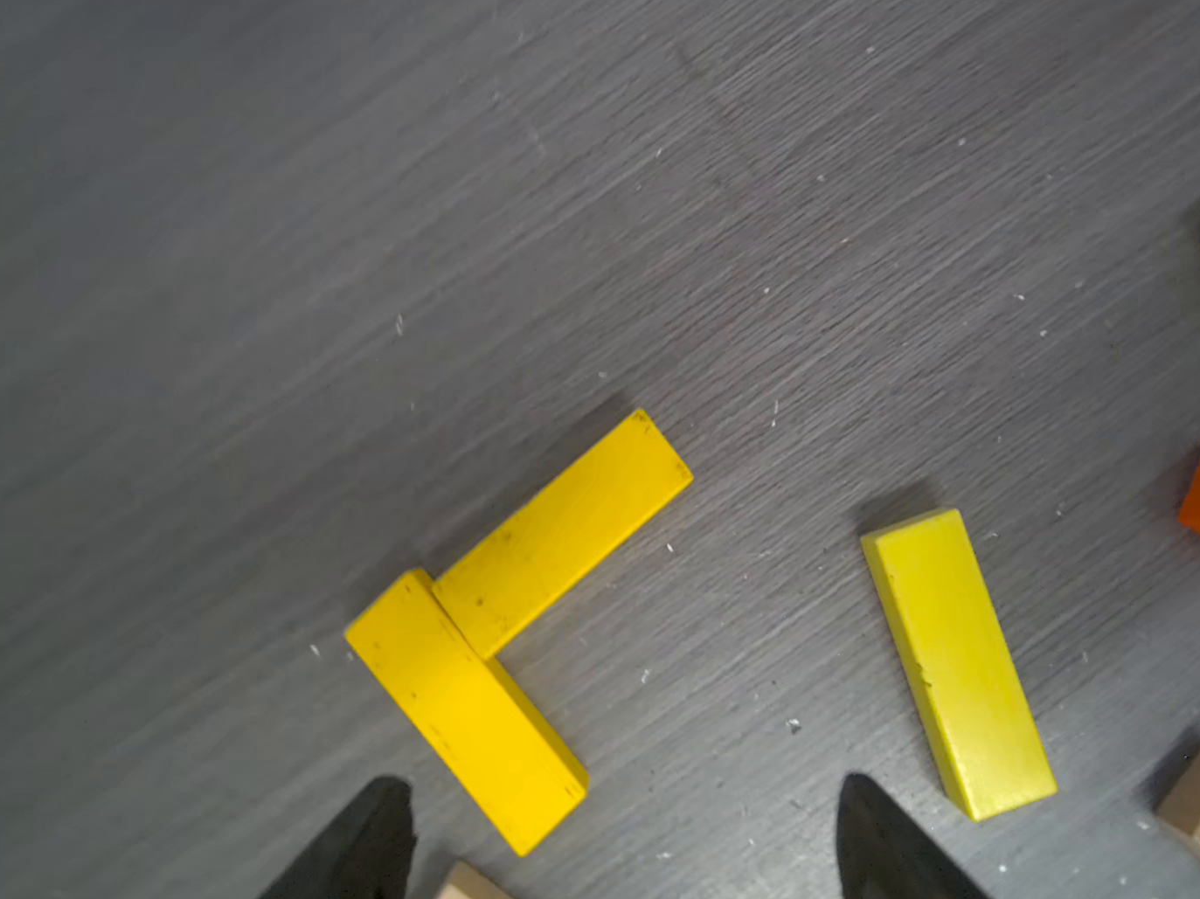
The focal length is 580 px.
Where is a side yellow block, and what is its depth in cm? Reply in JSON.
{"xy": [514, 765], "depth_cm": 18.3}
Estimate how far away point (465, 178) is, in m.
0.214
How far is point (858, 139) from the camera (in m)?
0.213
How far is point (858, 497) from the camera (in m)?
0.203
